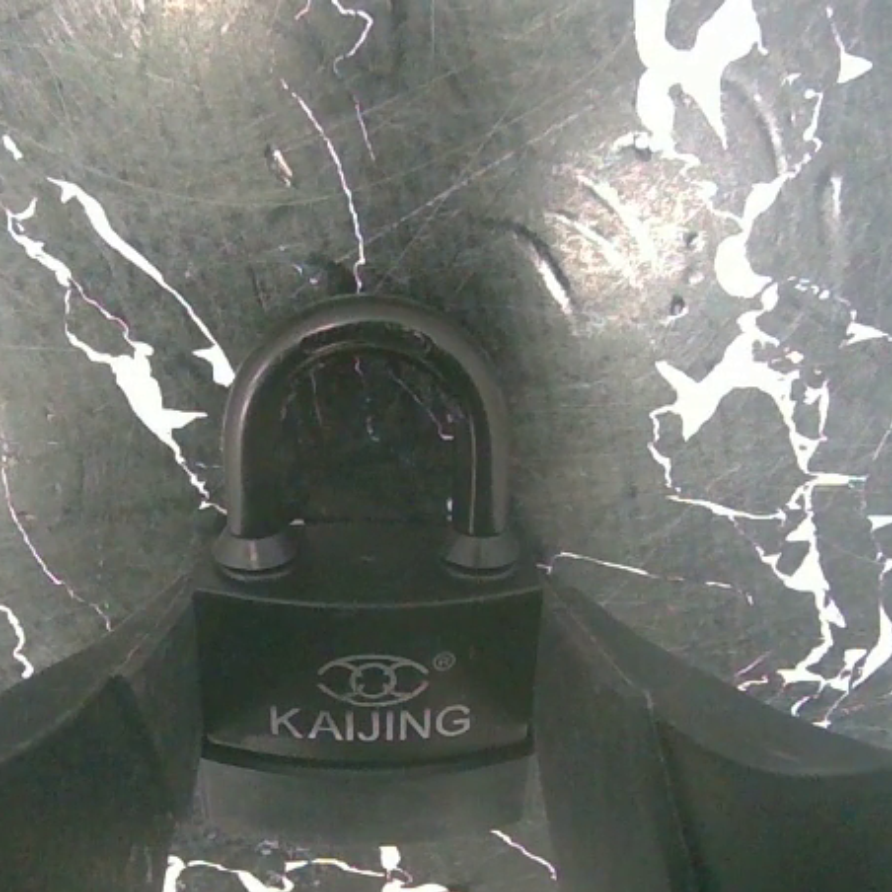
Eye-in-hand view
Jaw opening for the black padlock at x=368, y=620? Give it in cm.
around 5.2 centimeters
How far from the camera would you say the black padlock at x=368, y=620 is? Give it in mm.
around 124 millimeters
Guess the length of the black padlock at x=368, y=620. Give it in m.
around 0.087 meters
